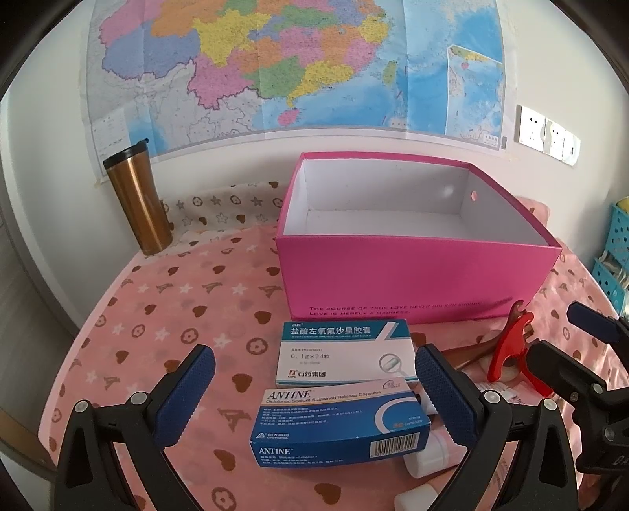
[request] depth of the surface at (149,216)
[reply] About 33.0 cm
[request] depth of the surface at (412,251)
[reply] About 16.8 cm
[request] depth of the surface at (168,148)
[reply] About 36.5 cm
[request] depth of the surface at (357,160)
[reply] About 34.1 cm
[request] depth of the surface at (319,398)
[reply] About 15.1 cm
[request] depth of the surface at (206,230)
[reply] About 41.1 cm
